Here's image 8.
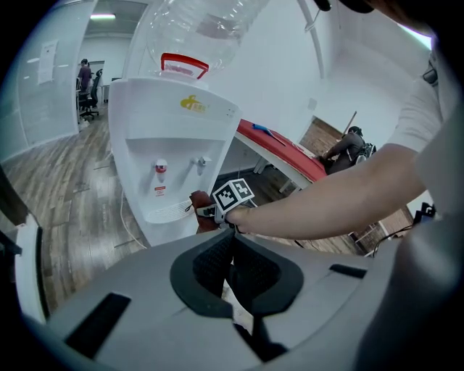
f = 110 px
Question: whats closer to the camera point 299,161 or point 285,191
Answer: Point 299,161.

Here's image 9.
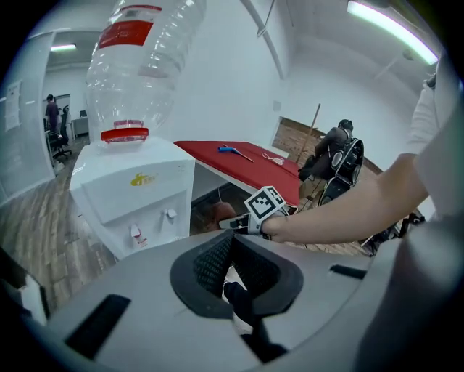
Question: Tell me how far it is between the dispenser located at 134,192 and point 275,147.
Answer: Roughly 100.5 inches.

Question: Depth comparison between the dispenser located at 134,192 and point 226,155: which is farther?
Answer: Point 226,155.

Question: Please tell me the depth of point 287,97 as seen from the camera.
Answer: Roughly 65.5 inches.

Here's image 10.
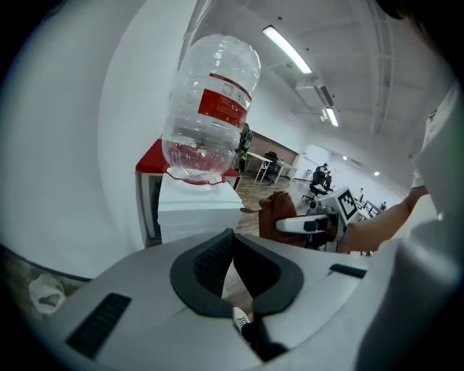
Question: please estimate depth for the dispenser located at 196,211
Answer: Roughly 11.3 inches.

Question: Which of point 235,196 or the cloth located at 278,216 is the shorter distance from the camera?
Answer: The cloth located at 278,216.

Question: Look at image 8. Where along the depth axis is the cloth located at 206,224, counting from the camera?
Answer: Roughly 14.5 inches.

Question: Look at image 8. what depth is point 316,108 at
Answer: Roughly 59.6 inches.

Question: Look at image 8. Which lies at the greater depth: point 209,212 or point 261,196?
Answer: Point 261,196.

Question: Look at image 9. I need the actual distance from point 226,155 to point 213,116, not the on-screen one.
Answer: Roughly 16.9 inches.

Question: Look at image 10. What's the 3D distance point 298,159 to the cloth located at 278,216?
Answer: Roughly 214.2 inches.

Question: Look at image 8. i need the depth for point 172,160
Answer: Roughly 10.1 inches.

